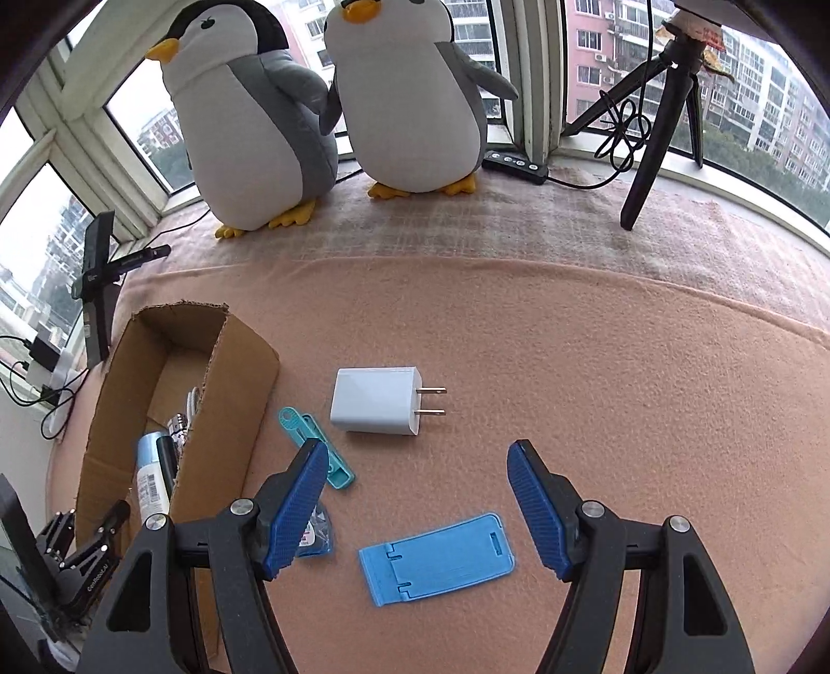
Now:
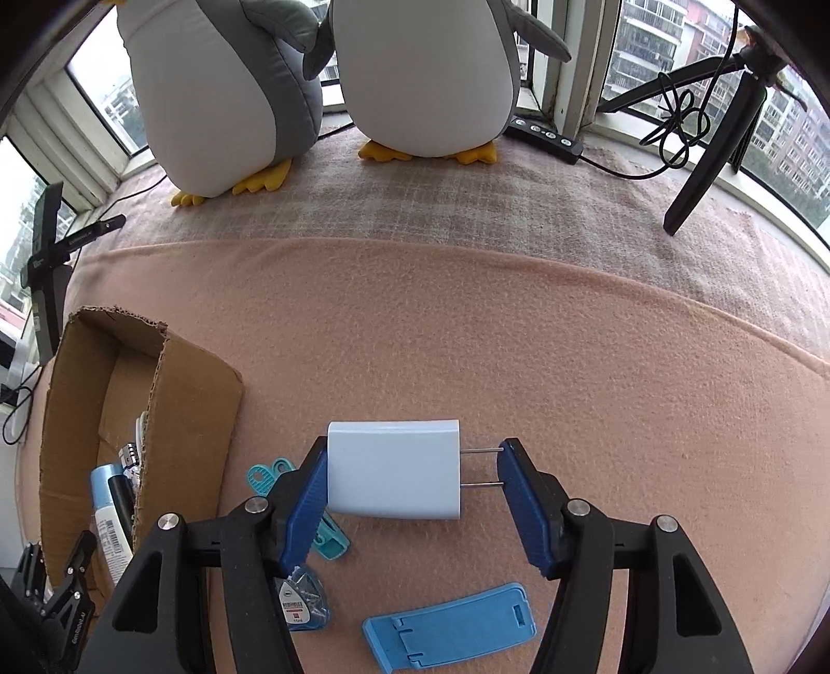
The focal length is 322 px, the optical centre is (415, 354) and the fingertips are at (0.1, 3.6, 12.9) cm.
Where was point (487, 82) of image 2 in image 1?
[458, 127]
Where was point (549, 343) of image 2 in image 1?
[511, 319]
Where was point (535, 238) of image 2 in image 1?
[503, 245]
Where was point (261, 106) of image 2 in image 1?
[288, 155]
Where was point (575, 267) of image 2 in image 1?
[534, 262]
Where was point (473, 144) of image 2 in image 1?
[455, 178]
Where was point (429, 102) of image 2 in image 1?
[417, 148]
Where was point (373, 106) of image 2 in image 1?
[375, 153]
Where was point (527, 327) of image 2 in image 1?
[493, 308]
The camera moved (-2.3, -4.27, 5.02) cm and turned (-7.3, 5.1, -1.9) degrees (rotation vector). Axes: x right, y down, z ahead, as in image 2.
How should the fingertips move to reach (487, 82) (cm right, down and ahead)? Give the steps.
Match in image 1: (458, 127)
Lens distortion: too large to triangulate
Estimated depth ≈ 13.7 cm
Right of the camera ≈ 4.3 cm
Down from the camera ≈ -16.3 cm
Offset = (right, down, depth) - fingertips = (4.3, -16.3, 13.7) - (0.1, 3.6, 12.9) = (4.2, -19.9, 0.8) cm
Between the fingers? no
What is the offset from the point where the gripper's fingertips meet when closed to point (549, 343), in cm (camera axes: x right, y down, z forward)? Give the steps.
Match in image 1: (511, 319)
Lens distortion: small
With the camera's turn undone = (511, 319) rotated by (7.3, -5.1, 1.9) degrees = (484, 281)
Parallax in x = 484 - 549 = -65 px
Pixels from centre = 484 - 415 = 69 px
Depth = (focal length × move right - pixels from centre × move ahead) / parallax = (322 × (-2.3) - 69 × 5.02) / (-65) = (-740.6 - 346.38) / (-65) = -1086.98 / (-65) = 16.7 cm
Right of the camera ≈ 7.4 cm
Down from the camera ≈ -0.6 cm
Offset = (right, down, depth) - fingertips = (7.4, -0.6, 16.7) - (0.1, 3.6, 12.9) = (7.3, -4.2, 3.8) cm
Between the fingers? no
